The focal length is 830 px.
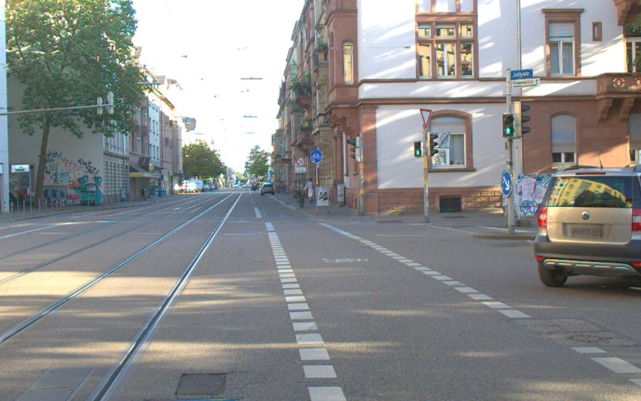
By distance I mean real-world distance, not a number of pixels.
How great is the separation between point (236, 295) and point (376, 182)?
25.5 metres

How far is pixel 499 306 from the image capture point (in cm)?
1001

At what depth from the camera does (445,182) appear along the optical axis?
36868 mm

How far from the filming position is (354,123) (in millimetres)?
38140

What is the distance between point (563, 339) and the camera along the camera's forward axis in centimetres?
789

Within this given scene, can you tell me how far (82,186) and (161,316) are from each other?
63.3 metres

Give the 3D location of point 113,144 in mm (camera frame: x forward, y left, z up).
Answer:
(76937, 19170, 4922)

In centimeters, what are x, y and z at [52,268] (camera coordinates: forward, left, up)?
(1602, 517, -125)

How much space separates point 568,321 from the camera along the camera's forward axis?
9.01 m

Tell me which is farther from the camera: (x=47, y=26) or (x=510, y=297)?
(x=47, y=26)

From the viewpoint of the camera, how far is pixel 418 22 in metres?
36.7

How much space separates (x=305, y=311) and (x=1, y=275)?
7.78 metres

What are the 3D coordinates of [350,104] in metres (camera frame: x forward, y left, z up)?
(37.95, -1.36, 4.16)

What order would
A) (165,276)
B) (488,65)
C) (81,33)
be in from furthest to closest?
1. (81,33)
2. (488,65)
3. (165,276)

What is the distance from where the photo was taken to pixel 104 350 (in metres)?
7.74

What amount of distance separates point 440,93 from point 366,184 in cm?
509

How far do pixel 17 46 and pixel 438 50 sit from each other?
1366 inches

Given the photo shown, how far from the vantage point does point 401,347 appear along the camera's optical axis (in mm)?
7597

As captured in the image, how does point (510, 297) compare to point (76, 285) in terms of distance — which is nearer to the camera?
point (510, 297)

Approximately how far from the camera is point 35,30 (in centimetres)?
5934

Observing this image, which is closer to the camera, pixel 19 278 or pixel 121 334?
pixel 121 334

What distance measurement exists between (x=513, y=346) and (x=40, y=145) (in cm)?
6782

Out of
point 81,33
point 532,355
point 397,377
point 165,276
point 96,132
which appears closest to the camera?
point 397,377
